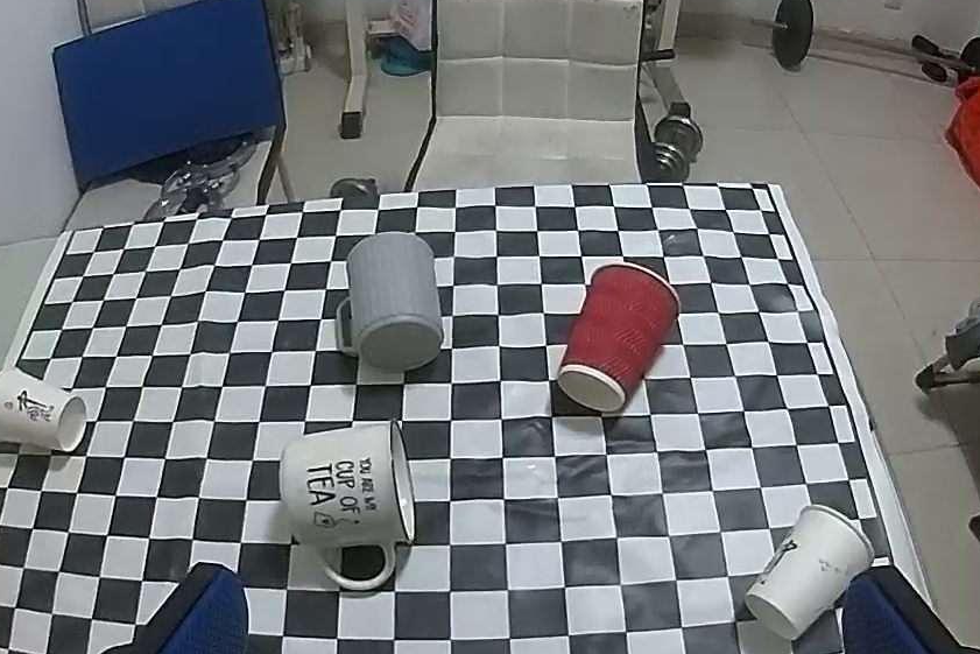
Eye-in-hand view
> Which object has the greater depth, the white paper cup @ (808, 571) or the red paper cup @ (618, 332)? Tell me briefly.
Farther: the red paper cup
> I'm curious how wide the red paper cup @ (618, 332) is. Tell me briefly.
80 millimetres wide.
> Work out how far the grey ribbed mug is from the camera's viewpoint. Tell me briefly.
Roughly 616 millimetres.
> Edge to edge, how wide is the grey ribbed mug? Tell me briefly.
roughly 92 millimetres
> The red paper cup @ (618, 332) — how long is it? Tell me briefly.
Best guess, 134 millimetres.
